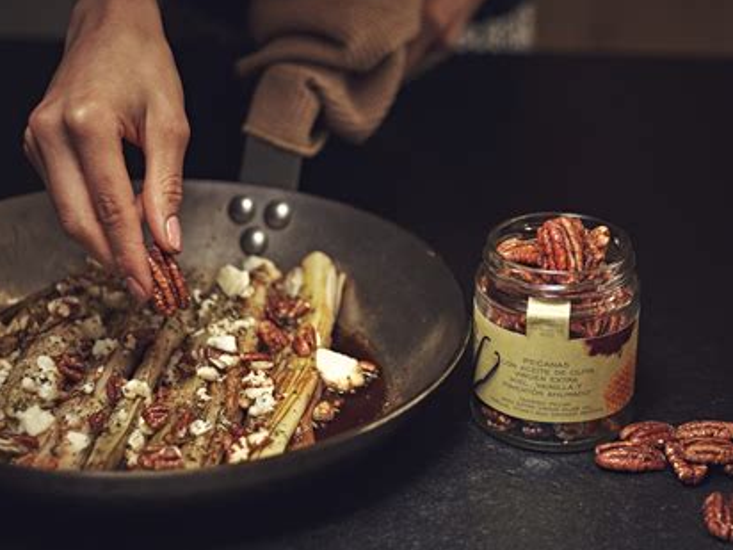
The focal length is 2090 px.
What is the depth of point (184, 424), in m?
0.943
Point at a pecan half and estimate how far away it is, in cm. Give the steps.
Position in the image: (628, 458)
Edge pixels: (596, 454), (664, 460)
Size in pixels = sqrt((664 - 596)^2 + (460 - 454)^2) = 68 px
True size ≈ 3.1 cm
Depth = focal length * true size / size in pixels = 2090 * 3.1 / 68 = 95.3 cm
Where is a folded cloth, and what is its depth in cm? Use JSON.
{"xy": [331, 27], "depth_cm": 119.7}
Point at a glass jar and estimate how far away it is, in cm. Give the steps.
Position in the image: (554, 339)
Edge pixels: (548, 451), (559, 214)
Size in pixels = sqrt((559 - 548)^2 + (451 - 214)^2) = 237 px
True size ≈ 10.8 cm
Depth = focal length * true size / size in pixels = 2090 * 10.8 / 237 = 95.2 cm
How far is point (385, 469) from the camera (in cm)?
95.2
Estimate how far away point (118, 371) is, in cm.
99.0
